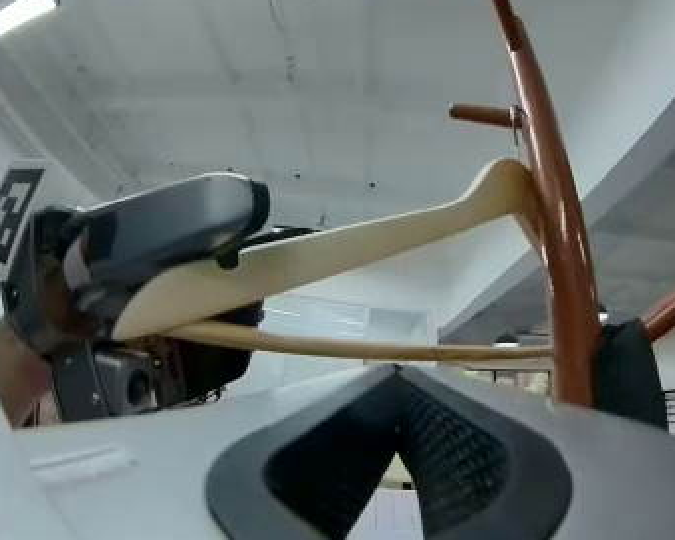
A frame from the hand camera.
What distance is pixel (x=181, y=6) from the camera at? Answer: 2.02 metres.
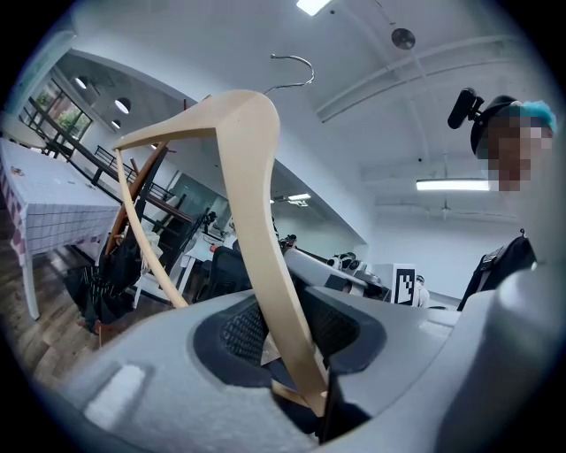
What distance is pixel (x=342, y=105) from the camera at? Answer: 1.57 metres.
